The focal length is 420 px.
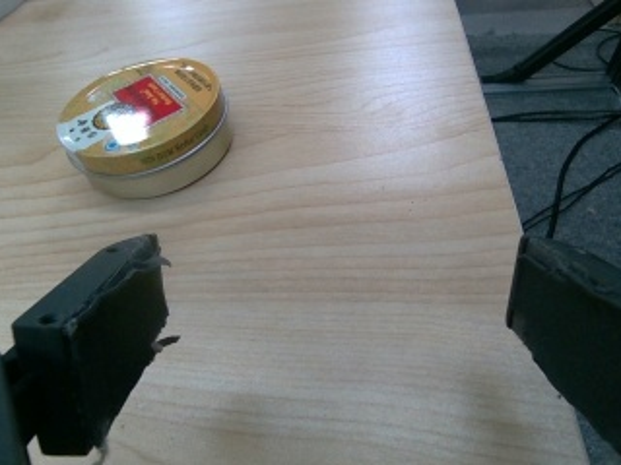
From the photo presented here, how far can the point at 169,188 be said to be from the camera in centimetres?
16.8

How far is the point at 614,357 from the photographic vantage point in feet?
0.218

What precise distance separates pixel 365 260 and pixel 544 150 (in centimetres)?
110.0

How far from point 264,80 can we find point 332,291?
0.437 ft

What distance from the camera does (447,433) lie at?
105mm

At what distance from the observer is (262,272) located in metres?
0.142

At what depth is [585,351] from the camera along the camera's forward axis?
7.2cm

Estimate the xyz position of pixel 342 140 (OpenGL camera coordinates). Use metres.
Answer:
(0.014, 0.039, -0.181)

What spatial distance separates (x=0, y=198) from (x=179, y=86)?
0.308 feet

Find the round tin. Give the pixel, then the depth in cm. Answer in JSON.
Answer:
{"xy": [146, 128], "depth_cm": 16.2}

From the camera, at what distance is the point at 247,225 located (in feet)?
0.512

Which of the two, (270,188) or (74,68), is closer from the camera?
(270,188)

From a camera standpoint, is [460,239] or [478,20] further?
[478,20]

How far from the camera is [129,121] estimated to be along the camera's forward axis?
0.546 ft

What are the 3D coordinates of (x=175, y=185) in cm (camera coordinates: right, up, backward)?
(-5.4, 1.9, -16.8)

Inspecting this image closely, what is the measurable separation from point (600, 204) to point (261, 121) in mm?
991

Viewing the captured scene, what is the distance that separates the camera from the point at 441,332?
122 mm

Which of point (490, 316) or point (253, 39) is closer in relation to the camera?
point (490, 316)
